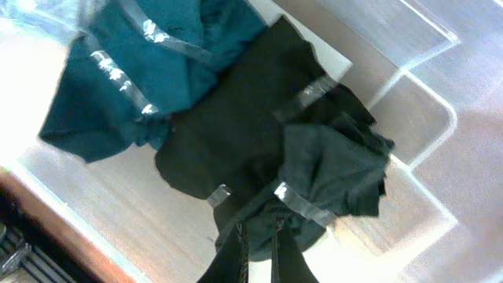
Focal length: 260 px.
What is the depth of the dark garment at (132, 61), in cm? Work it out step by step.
True size ≈ 13.1 cm
Endpoints: (90, 23), (187, 109)
Size in pixels = √((187 − 90)² + (109 − 23)²) = 130 px
Distance from the camera = focal length × true size ÷ size in pixels = 260 × 13.1 ÷ 130 = 26.2 cm
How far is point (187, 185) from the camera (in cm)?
25.1
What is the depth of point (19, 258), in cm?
39.2
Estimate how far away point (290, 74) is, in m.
0.22
